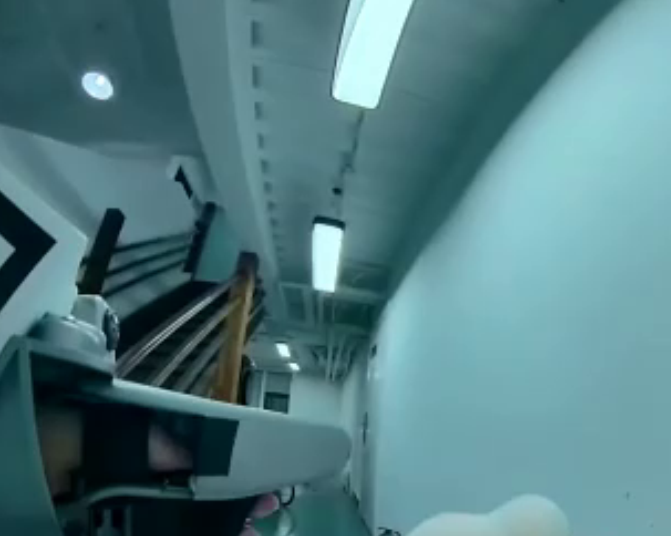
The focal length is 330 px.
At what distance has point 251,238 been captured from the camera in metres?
3.042

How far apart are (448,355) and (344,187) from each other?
1.556 meters

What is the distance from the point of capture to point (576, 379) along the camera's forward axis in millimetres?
510

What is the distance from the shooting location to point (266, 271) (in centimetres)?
364.7

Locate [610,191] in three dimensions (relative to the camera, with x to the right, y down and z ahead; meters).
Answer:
(0.529, -0.201, 0.555)

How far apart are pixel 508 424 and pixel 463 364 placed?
411 millimetres

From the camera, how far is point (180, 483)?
0.100 m

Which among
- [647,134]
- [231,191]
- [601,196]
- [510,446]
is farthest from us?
[231,191]

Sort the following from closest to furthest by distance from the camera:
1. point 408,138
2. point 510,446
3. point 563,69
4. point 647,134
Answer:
1. point 647,134
2. point 510,446
3. point 563,69
4. point 408,138

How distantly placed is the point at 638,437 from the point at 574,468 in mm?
175

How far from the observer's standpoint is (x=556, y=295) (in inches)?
25.89

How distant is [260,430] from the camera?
115 millimetres

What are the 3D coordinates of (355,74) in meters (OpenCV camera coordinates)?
(0.029, -0.712, 1.282)

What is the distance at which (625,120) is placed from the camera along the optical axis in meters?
0.549

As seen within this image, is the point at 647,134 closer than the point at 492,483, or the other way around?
the point at 647,134

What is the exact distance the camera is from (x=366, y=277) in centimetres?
364.4

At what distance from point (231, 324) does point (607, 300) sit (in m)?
2.875

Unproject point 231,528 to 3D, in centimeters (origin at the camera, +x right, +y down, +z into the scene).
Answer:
(-5.6, 10.6, 12.7)

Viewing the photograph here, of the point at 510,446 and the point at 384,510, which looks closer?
the point at 510,446

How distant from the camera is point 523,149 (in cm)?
104.3

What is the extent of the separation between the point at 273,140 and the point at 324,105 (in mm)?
453

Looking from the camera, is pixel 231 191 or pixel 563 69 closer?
pixel 563 69

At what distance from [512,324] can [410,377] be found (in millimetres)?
1184
